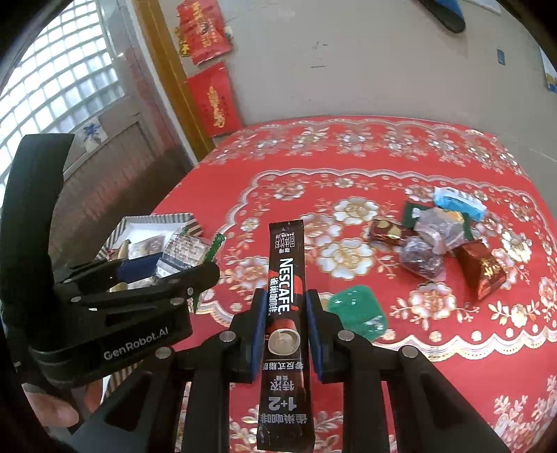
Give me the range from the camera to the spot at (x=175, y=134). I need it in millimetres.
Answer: about 640 millimetres
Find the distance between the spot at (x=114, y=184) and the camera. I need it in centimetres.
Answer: about 47.0 centimetres
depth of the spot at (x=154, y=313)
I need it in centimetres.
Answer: about 7.6 centimetres
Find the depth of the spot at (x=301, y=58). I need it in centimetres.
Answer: about 43.6 centimetres
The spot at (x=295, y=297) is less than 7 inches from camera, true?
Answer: yes
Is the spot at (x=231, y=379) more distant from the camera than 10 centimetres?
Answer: no
